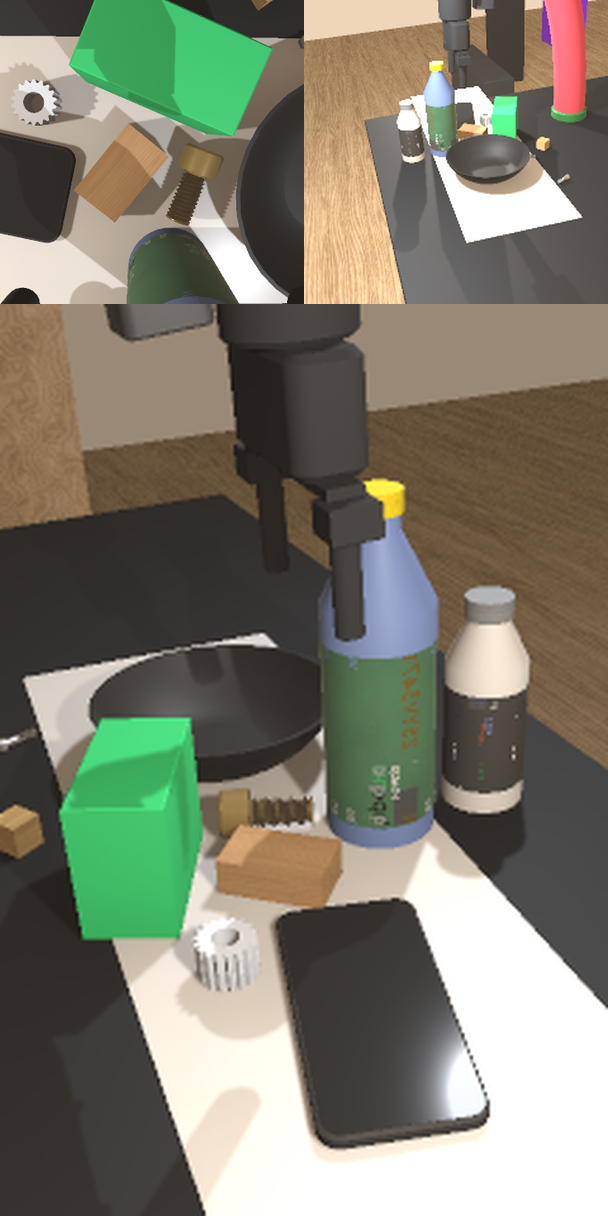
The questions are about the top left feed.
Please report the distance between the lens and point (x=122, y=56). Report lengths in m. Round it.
0.22
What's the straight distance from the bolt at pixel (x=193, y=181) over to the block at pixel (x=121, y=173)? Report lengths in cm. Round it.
5
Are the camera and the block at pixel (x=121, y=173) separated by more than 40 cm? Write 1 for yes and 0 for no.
0
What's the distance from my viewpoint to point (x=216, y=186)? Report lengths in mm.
310
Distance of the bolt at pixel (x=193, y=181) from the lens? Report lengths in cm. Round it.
28
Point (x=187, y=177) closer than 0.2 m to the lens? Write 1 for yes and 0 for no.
0
